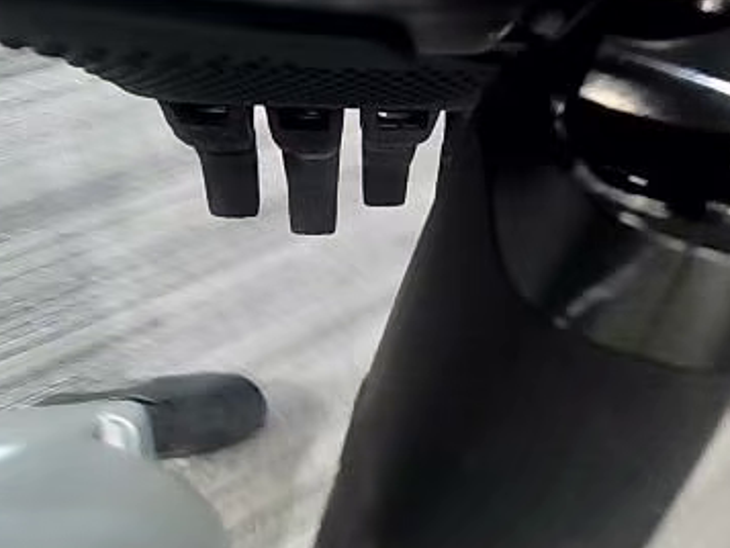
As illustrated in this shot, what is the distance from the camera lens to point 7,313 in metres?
0.497

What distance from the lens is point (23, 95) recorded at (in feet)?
1.629

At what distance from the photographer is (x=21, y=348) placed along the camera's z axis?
0.500 m

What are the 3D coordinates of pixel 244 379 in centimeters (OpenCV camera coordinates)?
(-10.2, 8.8, 53.7)

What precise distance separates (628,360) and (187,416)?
466 mm

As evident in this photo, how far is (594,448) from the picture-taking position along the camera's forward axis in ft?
0.207

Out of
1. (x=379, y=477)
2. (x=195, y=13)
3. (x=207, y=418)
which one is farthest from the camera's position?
(x=207, y=418)

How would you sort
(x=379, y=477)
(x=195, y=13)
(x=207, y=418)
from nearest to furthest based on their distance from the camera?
1. (x=195, y=13)
2. (x=379, y=477)
3. (x=207, y=418)

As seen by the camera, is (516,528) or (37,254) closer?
(516,528)

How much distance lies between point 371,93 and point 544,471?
0.049 m

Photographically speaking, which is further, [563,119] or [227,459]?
[227,459]

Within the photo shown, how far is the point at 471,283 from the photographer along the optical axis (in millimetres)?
67

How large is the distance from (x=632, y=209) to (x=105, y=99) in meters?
0.533

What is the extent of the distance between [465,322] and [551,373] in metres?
0.011

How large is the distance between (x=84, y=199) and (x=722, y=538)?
72.1cm

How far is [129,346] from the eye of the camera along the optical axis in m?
0.521

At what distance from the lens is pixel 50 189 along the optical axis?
0.503 m

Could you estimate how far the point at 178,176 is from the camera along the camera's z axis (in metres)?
0.529

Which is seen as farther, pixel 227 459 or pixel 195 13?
pixel 227 459

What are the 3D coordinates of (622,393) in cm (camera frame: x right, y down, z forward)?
(2.5, 1.1, 6.1)

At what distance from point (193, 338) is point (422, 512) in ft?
1.580

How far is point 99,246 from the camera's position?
513 mm

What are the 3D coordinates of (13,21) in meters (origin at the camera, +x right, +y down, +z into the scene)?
(-0.036, -0.026, 0.062)
